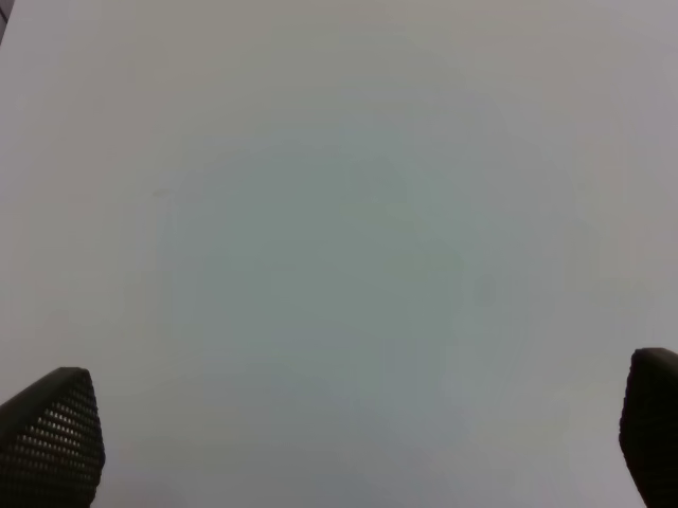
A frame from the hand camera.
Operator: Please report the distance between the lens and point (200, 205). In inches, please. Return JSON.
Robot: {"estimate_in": 17.7}
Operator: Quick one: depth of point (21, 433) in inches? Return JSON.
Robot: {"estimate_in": 3.7}
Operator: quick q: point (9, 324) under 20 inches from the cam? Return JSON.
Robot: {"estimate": true}
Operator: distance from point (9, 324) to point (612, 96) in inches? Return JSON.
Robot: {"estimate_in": 17.6}
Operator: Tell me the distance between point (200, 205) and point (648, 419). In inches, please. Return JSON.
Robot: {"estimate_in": 14.8}
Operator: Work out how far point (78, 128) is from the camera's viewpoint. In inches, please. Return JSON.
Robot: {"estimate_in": 19.4}
